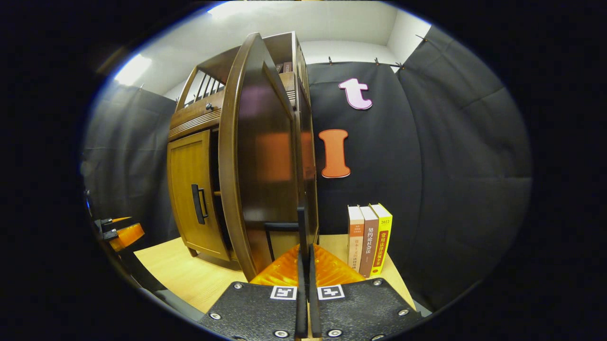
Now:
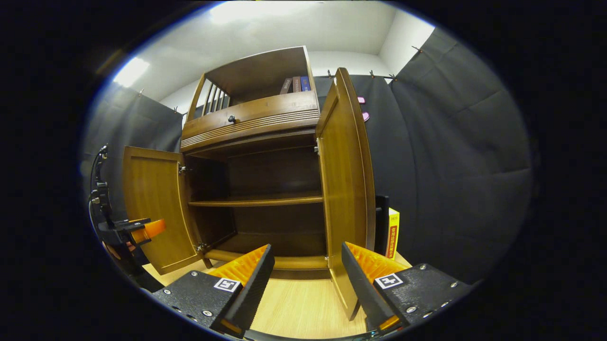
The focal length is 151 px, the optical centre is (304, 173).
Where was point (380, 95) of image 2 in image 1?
[385, 83]
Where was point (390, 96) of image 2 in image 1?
[396, 85]
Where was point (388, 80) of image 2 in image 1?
[394, 68]
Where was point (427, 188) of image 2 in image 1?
[432, 188]
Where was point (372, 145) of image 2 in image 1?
[374, 136]
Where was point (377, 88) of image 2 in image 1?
[382, 76]
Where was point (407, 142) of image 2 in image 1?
[414, 134]
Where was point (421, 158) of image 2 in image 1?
[429, 154]
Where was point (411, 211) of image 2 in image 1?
[414, 214]
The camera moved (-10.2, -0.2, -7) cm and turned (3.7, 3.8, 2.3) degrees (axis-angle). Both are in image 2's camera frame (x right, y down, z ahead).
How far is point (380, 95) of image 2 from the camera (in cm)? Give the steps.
Match in image 1: (385, 83)
Lens distortion: too large to triangulate
Depth by eye ≈ 94.7 cm
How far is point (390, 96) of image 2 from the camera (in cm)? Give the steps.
Match in image 1: (396, 85)
Lens distortion: too large to triangulate
Depth by eye ≈ 93.1 cm
